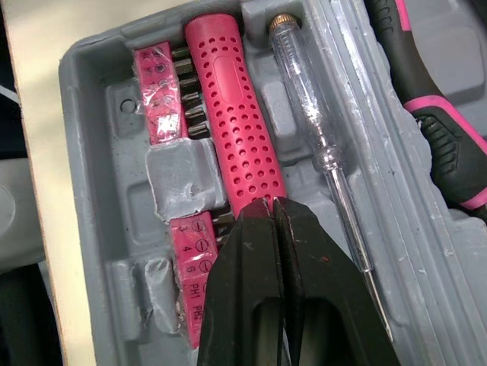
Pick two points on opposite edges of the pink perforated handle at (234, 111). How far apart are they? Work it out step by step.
Actual span: about 2.1 cm
Edge pixels: (209, 119), (258, 105)
Apparent span = sqrt((258 - 209)^2 + (119 - 105)^2) = 51 px
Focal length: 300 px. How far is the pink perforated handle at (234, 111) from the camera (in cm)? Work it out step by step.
Distance = focal length * actual span / apparent span = 300 * 2.1 / 51 = 12.4 cm
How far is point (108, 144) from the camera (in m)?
0.14
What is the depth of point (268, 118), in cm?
12.6
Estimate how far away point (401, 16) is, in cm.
11.5
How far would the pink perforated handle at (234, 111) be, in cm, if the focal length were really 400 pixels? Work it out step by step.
Distance = focal length * actual span / apparent span = 400 * 2.1 / 51 = 16.5 cm
